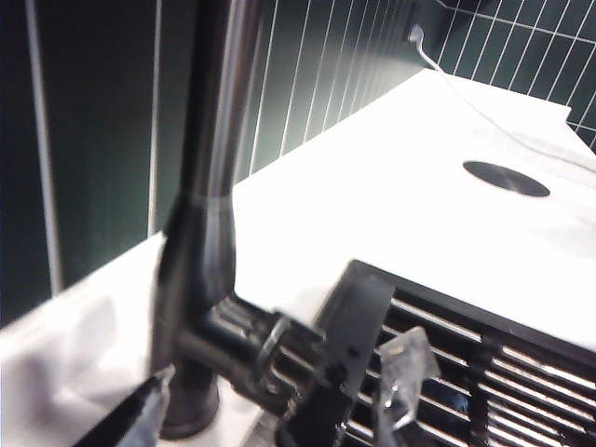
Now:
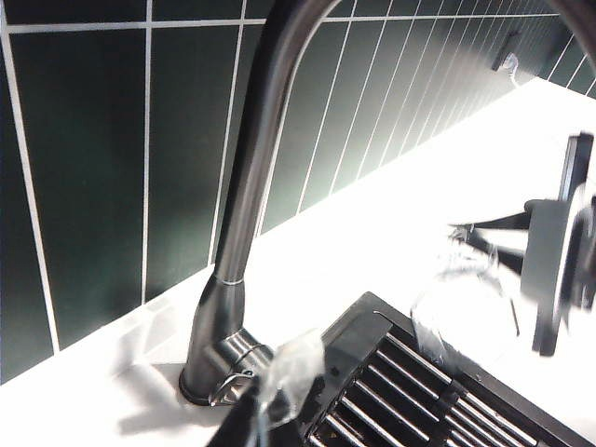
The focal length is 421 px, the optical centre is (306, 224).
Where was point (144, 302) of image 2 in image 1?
[57, 292]
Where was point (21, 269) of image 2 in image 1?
out of view
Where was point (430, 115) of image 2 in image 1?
[361, 80]
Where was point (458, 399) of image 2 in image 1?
[492, 360]
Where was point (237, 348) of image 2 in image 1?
[233, 323]
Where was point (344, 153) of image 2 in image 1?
[292, 100]
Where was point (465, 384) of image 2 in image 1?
[496, 337]
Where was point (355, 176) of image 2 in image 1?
[303, 138]
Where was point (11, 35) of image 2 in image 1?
out of view
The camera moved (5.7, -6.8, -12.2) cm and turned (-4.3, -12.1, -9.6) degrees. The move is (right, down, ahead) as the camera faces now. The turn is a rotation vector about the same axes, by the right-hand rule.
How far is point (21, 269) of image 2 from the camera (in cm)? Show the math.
Same point in image 1: out of view, so can't triangulate
Depth by eye ≈ 26.1 cm
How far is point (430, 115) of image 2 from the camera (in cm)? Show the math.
Same point in image 1: (361, 80)
Lens distortion: small
With the camera's turn undone = (361, 80) rotated by (4.3, 12.1, 9.6) degrees = (487, 54)
Shift in y = 54 − 115 = -61 px
Pixels from centre = 54 − 224 = -170 px
Depth = (focal length × move down − pixels from centre × move ahead) / shift = (421 × (-6.8) − (-170) × (-12.2)) / (-61) = (-2862.8 − 2074) / (-61) = -4936.8 / (-61) = 80.9 cm
